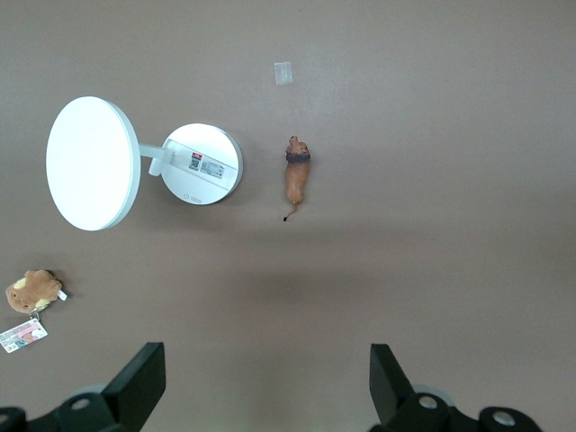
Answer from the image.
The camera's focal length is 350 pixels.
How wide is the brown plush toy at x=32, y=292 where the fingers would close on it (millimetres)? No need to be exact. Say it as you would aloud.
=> Seventy-seven millimetres
